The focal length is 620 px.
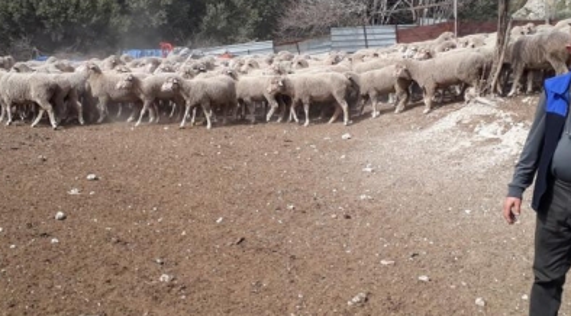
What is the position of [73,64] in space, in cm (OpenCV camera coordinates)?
(-651, -287, 1881)

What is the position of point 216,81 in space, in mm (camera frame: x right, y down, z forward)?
(-1556, -1721, 13971)

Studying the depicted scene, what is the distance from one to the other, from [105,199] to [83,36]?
113 feet

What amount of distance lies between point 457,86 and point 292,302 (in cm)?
992

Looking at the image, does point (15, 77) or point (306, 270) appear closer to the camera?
point (306, 270)

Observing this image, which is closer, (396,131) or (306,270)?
(306,270)

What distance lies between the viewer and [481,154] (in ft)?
30.6

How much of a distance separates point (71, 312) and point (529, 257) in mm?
4276

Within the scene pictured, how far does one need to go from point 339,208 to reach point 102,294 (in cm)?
349

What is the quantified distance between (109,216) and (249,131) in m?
5.99

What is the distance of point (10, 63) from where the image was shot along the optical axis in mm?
19494

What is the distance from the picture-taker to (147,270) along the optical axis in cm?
619

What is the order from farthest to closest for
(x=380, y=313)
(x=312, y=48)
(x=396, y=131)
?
(x=312, y=48)
(x=396, y=131)
(x=380, y=313)

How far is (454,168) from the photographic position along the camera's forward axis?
30.0 feet

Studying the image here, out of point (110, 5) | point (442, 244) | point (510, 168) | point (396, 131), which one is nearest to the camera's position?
point (442, 244)

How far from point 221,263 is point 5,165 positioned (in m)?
5.17

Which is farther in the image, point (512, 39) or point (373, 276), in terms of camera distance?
point (512, 39)

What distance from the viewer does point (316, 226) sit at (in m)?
7.48

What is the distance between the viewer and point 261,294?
5707 millimetres

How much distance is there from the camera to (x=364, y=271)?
6.15 m

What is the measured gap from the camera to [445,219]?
7411mm

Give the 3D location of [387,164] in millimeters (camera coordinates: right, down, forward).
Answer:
(1615, 97, 9947)

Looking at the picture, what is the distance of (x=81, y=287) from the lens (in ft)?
18.7
